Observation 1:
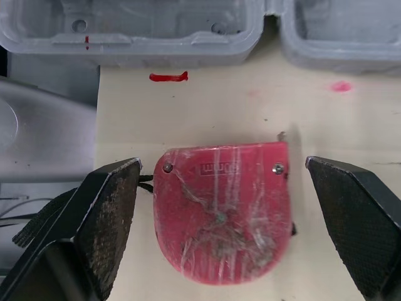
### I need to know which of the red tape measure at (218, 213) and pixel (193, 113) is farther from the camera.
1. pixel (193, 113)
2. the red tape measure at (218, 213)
1. pixel (193, 113)

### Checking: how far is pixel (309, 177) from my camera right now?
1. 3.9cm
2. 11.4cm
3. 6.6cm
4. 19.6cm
2. 11.4cm

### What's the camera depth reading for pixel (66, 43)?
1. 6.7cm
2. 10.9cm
2. 10.9cm

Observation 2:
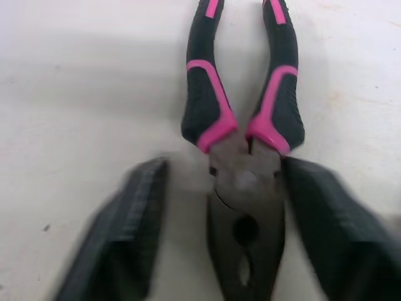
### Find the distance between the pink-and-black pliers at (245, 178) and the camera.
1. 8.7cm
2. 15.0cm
1. 8.7cm

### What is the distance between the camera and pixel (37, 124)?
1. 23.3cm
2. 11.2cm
2. 11.2cm

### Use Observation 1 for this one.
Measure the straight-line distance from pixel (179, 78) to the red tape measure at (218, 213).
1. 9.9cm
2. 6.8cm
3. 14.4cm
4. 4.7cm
2. 6.8cm

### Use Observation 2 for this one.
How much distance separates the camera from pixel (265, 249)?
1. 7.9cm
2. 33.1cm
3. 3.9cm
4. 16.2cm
1. 7.9cm

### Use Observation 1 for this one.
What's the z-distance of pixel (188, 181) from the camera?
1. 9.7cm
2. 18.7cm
1. 9.7cm

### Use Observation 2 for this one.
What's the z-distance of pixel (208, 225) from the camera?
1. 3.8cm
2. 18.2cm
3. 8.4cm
3. 8.4cm

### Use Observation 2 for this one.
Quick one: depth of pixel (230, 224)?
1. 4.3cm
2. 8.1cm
2. 8.1cm

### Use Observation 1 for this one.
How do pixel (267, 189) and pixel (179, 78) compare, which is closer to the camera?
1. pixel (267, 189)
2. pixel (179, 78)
1. pixel (267, 189)

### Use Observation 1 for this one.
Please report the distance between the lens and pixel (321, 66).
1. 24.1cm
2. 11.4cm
2. 11.4cm

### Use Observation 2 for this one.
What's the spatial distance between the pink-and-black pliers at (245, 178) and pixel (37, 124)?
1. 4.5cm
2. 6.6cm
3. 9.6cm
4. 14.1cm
3. 9.6cm

